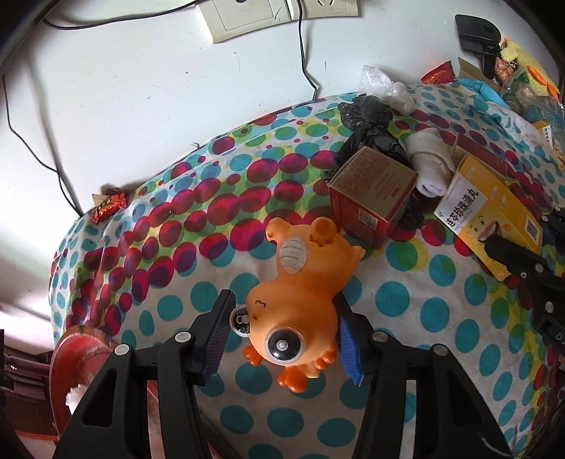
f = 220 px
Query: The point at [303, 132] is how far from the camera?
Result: 21 centimeters
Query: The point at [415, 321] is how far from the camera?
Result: 12 centimeters
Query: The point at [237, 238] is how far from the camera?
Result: 17 centimeters
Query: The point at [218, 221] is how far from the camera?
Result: 19 centimeters
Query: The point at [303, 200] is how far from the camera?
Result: 18 centimeters
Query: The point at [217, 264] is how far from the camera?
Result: 17 centimeters
